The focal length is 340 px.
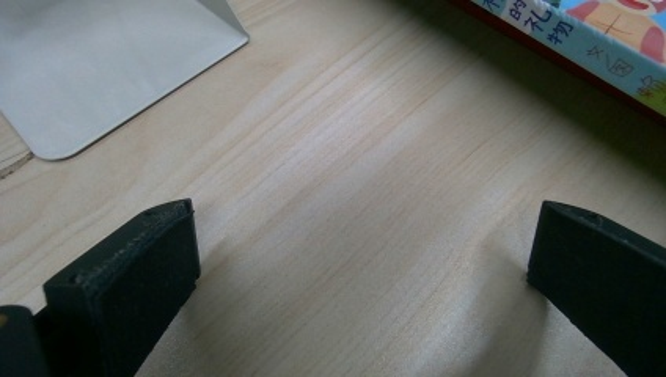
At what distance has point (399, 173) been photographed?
109 mm

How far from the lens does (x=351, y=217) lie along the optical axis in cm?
10.2

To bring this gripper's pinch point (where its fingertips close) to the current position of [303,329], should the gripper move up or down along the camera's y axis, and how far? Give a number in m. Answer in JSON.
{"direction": "down", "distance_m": 0.030}

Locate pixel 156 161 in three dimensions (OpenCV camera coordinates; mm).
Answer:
(-58, -9, 111)

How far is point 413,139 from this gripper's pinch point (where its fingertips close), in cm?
2.9

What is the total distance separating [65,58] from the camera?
13.1cm

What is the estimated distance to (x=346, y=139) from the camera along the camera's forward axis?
115 mm

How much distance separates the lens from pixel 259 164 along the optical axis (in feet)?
0.363

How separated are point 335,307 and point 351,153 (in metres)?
0.049

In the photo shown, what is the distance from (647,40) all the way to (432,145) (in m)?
0.058

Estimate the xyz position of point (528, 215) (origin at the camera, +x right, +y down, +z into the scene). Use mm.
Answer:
(60, 9, 103)

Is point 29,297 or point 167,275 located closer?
point 167,275

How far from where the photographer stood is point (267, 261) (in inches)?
3.78

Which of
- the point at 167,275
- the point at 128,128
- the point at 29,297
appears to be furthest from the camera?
the point at 128,128

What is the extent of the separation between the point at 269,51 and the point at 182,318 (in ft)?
0.331

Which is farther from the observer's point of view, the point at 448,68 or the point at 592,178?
the point at 448,68

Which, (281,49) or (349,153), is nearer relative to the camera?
(349,153)

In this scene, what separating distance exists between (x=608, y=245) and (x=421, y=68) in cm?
8.9

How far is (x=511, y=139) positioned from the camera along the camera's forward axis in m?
0.115

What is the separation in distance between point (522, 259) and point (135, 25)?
168 mm

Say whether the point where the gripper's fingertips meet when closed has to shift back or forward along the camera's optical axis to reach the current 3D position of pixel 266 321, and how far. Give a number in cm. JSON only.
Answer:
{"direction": "back", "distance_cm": 2.4}

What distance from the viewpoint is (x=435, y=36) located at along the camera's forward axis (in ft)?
0.455

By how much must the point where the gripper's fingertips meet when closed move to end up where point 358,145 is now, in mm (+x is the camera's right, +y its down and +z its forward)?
(-2, -21, 2)

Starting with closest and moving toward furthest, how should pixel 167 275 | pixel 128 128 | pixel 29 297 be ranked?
pixel 167 275
pixel 29 297
pixel 128 128

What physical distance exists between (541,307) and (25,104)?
0.590ft

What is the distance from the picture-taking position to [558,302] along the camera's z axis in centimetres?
7.7

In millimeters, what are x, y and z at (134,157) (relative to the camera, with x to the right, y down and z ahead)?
(-65, -10, 112)
